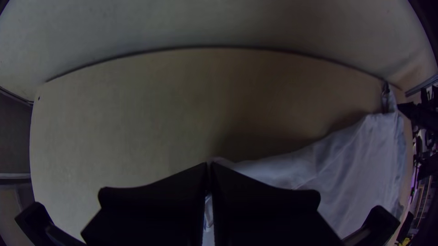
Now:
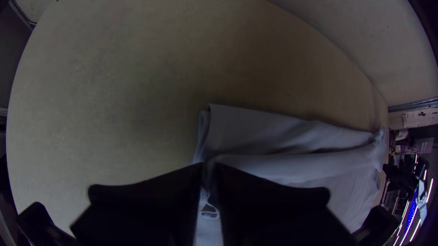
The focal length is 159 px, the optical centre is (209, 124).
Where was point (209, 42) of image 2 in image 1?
[154, 138]
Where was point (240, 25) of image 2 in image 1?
[186, 102]
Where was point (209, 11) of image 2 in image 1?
[151, 96]
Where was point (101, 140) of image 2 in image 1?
hidden
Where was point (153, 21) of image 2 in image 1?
[106, 125]
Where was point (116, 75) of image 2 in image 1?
[94, 180]
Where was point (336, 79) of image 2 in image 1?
[333, 109]
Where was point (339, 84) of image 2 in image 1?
[337, 114]
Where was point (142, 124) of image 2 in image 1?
hidden
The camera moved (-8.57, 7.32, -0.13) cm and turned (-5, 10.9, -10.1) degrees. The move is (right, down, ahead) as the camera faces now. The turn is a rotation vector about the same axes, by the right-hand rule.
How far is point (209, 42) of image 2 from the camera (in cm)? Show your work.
Same point in image 1: (154, 138)
Lens distortion: too large to triangulate
Depth by eye ~ 14.4 cm
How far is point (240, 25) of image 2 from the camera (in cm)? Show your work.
Same point in image 1: (186, 102)
Lens distortion: too large to triangulate
Depth by eye ~ 15.7 cm
